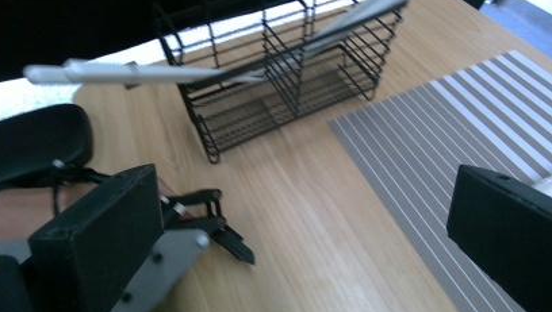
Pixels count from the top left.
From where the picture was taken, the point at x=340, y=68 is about 381 millimeters away.
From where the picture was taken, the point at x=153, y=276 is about 188 millimeters away.
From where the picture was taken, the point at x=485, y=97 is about 355 millimeters away.
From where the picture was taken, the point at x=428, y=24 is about 436 millimeters away.
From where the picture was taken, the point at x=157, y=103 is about 364 millimeters away.
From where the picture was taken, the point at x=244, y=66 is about 216 millimeters away.
